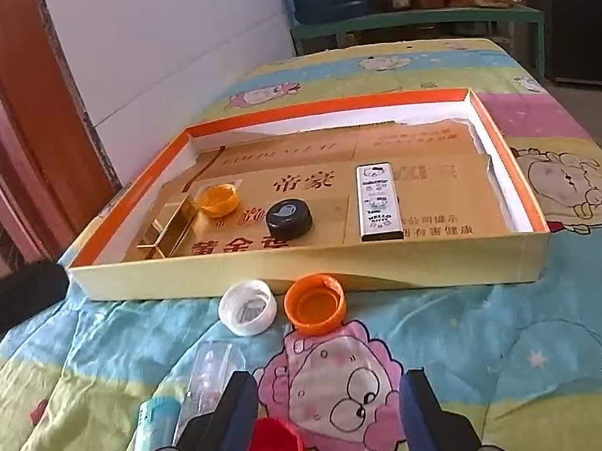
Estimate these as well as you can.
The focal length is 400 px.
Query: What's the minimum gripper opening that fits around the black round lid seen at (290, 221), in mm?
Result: 29 mm.
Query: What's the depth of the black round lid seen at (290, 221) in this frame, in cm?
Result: 25.5 cm.
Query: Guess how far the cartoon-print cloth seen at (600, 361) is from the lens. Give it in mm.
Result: 154 mm.
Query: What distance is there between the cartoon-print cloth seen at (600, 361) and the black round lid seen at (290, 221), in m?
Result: 0.199 m.
